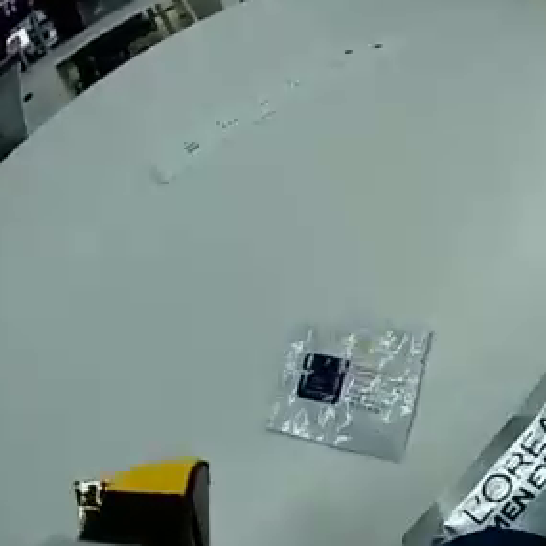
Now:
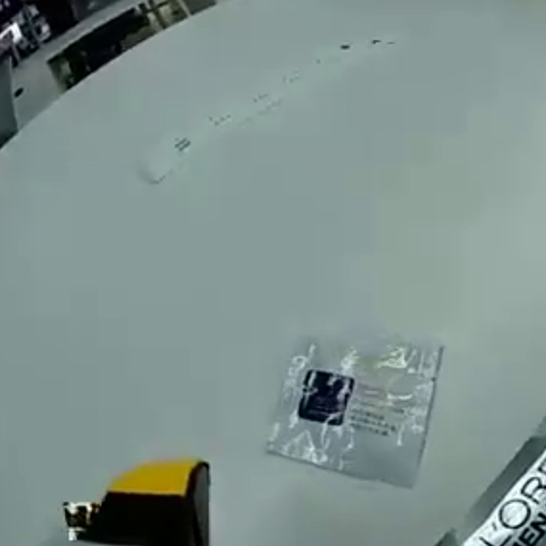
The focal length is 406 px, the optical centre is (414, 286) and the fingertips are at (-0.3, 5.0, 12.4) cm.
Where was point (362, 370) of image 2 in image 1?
[356, 353]
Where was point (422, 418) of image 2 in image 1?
[411, 397]
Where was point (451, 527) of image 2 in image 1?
[435, 500]
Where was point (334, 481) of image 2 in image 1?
[329, 457]
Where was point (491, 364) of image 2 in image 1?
[477, 348]
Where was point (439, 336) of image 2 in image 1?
[428, 321]
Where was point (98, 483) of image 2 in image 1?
[106, 467]
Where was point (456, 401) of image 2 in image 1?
[443, 381]
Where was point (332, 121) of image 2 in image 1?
[334, 123]
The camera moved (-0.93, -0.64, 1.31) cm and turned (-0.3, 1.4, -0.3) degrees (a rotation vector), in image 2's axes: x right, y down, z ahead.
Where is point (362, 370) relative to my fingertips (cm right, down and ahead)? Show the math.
Same point in image 1: (356, 353)
Lens distortion: small
Corrected for the turn = (356, 353) rotated by (0.3, -1.4, 0.3) degrees = (346, 351)
Shift in y = 351 − 370 = -19 px
Pixels from centre = 351 − 286 = 65 px
Depth = (focal length × move down − pixels from centre × move ahead) / shift = (406 × (-0.64) − 65 × 1.31) / (-19) = (-259.84 − 85.15) / (-19) = -344.99 / (-19) = 18.2 cm
Right of the camera ≈ -2.4 cm
Down from the camera ≈ 3.9 cm
From the fingertips = (right, down, depth) − fingertips = (-2.4, 3.9, 18.2) − (-0.3, 5.0, 12.4) = (-2.1, -1.1, 5.8) cm
Is that point where the fingertips would close? no
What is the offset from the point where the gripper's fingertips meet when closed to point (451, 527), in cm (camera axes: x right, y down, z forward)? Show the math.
Same point in image 1: (435, 500)
Lens distortion: too large to triangulate
Depth by eye ≈ 13.6 cm
Right of the camera ≈ 1.4 cm
Down from the camera ≈ 9.3 cm
From the fingertips = (right, down, depth) − fingertips = (1.4, 9.3, 13.6) − (-0.3, 5.0, 12.4) = (1.7, 4.3, 1.2) cm
Is that point where the fingertips would close? no
